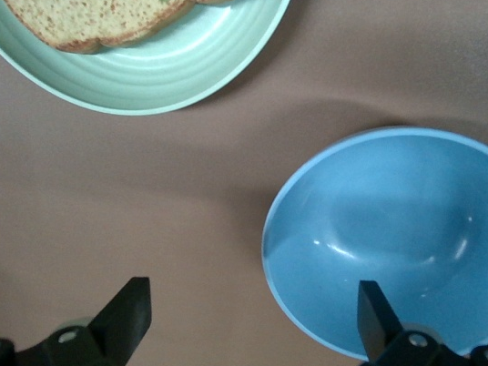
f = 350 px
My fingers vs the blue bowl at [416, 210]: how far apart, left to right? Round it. Right 10 cm
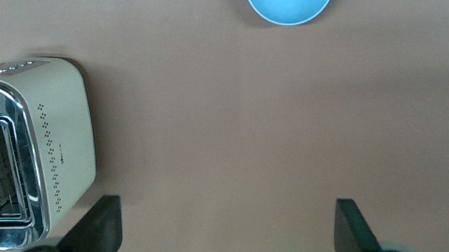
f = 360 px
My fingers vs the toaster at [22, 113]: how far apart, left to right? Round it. Left 28 cm
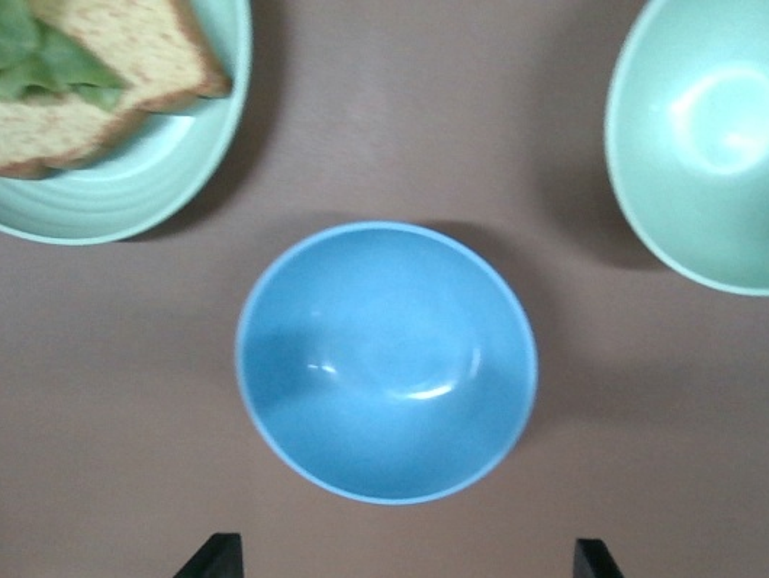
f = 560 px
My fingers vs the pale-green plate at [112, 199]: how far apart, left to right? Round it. Left 16 cm
